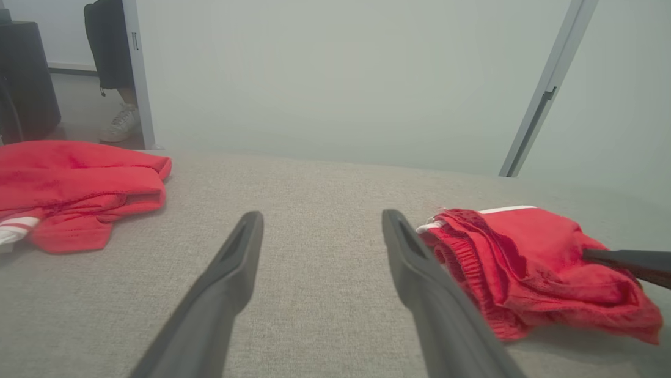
<question>Depth to the spot at (x=184, y=374), please.</question>
<answer>approx. 2.1 inches</answer>
<question>the depth at the spot at (x=222, y=129)?</question>
<answer>approx. 29.4 inches</answer>
<question>Okay, how far behind the spot at (x=346, y=361) does the spot at (x=531, y=255) sit?</question>
<answer>approx. 1.4 inches</answer>
<question>how far away is the spot at (x=531, y=255) from the spot at (x=44, y=181)</question>
<answer>approx. 16.1 inches</answer>
<question>Please determine whether the spot at (x=561, y=57) is closer to the camera than the spot at (x=44, y=181). True or false?</question>
<answer>false</answer>
